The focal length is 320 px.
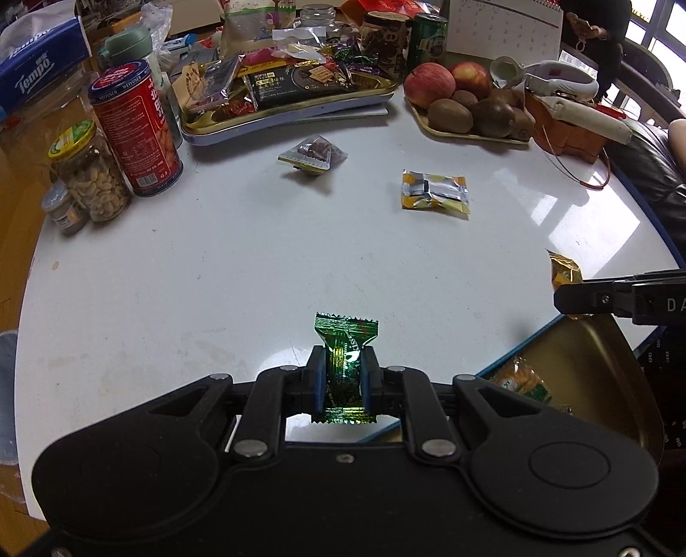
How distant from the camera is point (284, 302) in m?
0.28

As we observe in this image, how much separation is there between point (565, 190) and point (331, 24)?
0.51 meters

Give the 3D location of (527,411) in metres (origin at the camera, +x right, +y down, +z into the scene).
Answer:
(0.050, 0.037, 0.073)

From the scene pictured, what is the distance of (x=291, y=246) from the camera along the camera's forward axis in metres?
0.31

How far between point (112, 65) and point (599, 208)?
69.4cm

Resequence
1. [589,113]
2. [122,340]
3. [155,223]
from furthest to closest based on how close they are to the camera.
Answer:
[589,113] → [155,223] → [122,340]

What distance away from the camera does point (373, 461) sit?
0.188ft

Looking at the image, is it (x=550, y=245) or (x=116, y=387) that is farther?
(x=550, y=245)

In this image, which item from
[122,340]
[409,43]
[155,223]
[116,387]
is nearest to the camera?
[116,387]

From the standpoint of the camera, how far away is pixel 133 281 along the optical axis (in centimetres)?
27.8

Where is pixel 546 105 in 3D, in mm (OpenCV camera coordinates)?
(323, -281, 385)

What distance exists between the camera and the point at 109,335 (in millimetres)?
246

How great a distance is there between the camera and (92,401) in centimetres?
21.2

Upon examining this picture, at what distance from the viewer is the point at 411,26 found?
395mm

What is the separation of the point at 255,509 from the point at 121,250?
0.35m

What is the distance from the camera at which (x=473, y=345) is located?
10.29 inches

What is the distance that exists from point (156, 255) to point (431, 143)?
0.37 meters

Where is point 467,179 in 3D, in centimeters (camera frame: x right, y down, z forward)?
(15.4, -12.6, 37.1)

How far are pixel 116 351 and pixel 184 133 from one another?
0.27 m

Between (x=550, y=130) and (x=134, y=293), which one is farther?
(x=550, y=130)

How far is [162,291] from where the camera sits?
0.27 m

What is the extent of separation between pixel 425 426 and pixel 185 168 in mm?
416

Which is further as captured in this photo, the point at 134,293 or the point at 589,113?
the point at 589,113
